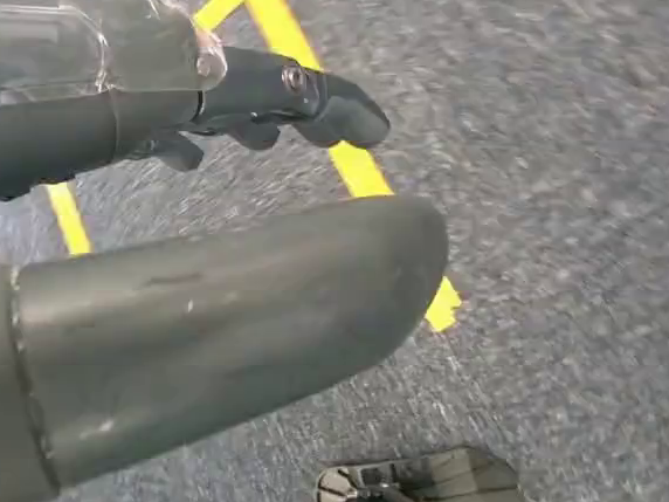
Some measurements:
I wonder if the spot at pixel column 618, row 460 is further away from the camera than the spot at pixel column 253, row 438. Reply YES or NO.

NO

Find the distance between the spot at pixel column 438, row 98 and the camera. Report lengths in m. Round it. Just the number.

0.61

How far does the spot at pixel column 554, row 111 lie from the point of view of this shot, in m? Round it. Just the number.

0.57

